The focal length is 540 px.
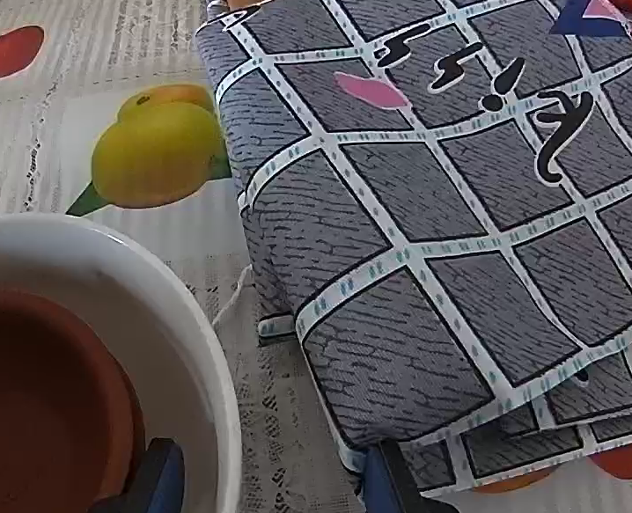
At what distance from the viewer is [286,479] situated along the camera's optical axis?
0.143m

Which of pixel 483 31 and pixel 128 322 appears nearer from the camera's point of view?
pixel 128 322

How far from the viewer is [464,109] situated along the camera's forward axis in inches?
6.96

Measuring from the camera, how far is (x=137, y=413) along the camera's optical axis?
11.3cm

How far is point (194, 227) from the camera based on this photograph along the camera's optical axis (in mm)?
192

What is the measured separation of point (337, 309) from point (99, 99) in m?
0.171

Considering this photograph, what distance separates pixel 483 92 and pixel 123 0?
0.742 feet

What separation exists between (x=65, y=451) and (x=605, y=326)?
14.6 centimetres

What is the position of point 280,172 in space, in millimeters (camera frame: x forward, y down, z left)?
(148, -23, 10)

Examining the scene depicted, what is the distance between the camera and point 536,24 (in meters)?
0.184

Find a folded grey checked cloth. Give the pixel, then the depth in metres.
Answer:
(527, 212), 0.158 metres

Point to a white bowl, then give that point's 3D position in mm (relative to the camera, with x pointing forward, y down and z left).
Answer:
(52, 256), at (124, -1, 65)

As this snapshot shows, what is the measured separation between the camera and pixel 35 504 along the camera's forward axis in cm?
10.5

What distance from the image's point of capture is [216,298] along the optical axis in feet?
0.576

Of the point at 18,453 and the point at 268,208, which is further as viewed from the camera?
the point at 268,208

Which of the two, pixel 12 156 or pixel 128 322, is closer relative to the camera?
pixel 128 322

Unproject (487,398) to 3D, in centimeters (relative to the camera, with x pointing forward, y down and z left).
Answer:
(12.0, 3.2, -4.0)

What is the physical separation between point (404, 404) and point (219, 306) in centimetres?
7.8

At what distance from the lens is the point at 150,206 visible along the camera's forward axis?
19.8cm
